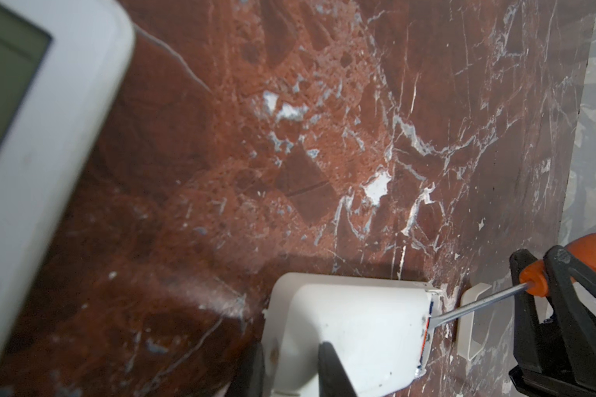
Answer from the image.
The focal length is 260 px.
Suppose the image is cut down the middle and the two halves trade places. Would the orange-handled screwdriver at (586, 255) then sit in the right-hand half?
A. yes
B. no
B. no
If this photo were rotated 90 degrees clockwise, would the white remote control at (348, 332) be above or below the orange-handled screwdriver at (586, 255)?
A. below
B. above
B. above
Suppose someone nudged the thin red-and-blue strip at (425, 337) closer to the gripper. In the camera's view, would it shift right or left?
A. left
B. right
A. left
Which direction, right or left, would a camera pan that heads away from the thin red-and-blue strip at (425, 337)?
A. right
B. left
B. left
